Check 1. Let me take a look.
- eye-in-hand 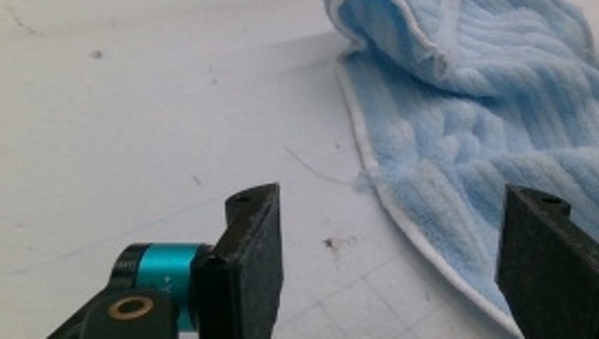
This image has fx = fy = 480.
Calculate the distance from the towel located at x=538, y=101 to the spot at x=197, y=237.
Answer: Around 19.2 centimetres.
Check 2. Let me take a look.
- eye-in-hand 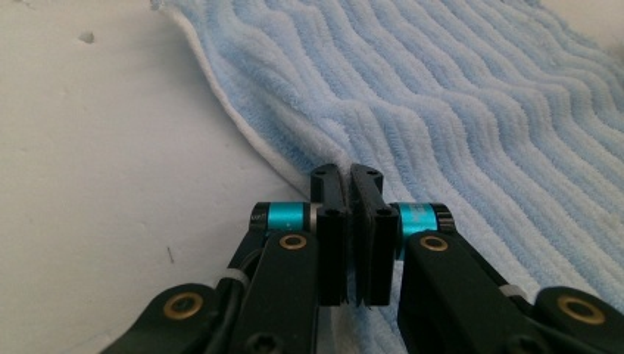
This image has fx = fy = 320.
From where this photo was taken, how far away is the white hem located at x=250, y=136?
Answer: Estimated at 10.7 centimetres.
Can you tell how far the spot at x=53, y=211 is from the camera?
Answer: 9.6 centimetres.
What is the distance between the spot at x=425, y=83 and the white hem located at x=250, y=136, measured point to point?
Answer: It's about 9.7 centimetres.
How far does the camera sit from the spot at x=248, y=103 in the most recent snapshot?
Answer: The spot at x=248, y=103 in the most recent snapshot sits about 11.4 centimetres away.
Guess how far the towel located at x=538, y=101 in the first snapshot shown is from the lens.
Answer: The camera is 24.6 centimetres from the towel located at x=538, y=101 in the first snapshot shown.
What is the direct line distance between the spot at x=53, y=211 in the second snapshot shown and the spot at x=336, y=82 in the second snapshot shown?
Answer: Looks like 11.0 centimetres.
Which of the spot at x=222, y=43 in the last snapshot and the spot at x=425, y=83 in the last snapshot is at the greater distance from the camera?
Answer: That's the spot at x=425, y=83 in the last snapshot.
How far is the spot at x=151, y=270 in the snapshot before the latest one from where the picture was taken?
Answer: 7.8 centimetres.
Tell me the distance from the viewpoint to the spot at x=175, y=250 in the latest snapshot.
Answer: Roughly 9.7 centimetres from the viewpoint.
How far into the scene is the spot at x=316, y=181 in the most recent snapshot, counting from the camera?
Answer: Its depth is about 9.2 centimetres.
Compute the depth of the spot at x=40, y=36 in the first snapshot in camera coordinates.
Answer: 25.1 centimetres, roughly.
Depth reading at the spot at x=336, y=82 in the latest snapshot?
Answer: About 13.7 centimetres.
